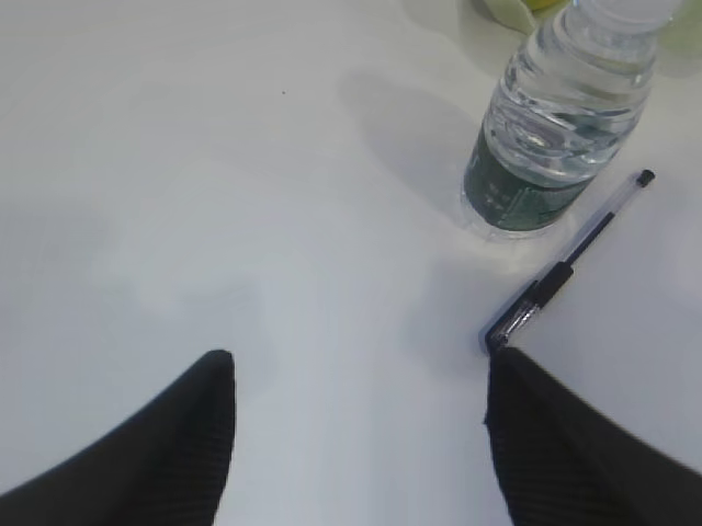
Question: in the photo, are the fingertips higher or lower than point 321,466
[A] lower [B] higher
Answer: B

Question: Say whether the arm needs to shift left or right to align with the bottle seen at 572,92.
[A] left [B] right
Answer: B

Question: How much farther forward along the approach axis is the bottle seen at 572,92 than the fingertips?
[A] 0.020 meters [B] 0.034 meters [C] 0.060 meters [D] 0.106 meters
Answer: D

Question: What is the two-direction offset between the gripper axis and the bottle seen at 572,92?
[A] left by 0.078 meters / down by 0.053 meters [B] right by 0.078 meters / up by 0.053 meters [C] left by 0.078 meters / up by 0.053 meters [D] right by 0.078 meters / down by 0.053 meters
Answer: B

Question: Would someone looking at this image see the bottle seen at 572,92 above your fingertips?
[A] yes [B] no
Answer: A

